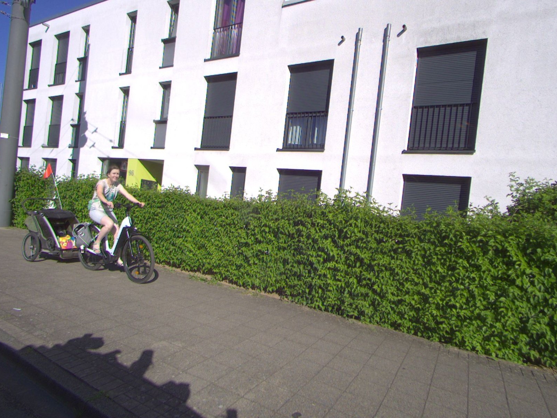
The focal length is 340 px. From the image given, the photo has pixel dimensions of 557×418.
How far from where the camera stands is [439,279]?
4159 millimetres

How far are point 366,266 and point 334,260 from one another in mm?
479

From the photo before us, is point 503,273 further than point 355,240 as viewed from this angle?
No

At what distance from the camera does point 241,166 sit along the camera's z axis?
10.5 meters

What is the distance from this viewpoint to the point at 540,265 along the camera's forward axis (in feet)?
11.9

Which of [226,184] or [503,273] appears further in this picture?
[226,184]

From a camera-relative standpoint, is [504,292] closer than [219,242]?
Yes

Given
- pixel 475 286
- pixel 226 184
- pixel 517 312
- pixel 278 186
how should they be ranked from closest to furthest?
pixel 517 312 < pixel 475 286 < pixel 278 186 < pixel 226 184

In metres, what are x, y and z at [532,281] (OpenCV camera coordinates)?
(2.80, 0.77, 3.69)

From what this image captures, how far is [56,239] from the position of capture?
6.18m

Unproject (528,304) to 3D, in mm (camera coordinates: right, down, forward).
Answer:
(2756, 1014, 3673)

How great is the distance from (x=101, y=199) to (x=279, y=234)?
300 cm

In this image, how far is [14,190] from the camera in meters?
10.5

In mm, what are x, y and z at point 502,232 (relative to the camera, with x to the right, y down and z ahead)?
(2529, 252, 3805)

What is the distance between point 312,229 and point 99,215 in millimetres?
3560

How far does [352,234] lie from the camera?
4.71 meters

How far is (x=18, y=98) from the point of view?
1010cm

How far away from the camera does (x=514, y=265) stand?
3.82 meters

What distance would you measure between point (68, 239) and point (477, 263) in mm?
6621

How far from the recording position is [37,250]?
6.21 meters

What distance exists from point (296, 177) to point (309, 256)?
4823mm

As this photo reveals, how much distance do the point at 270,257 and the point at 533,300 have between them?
11.4ft

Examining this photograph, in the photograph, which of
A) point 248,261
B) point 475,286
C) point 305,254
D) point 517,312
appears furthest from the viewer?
point 248,261
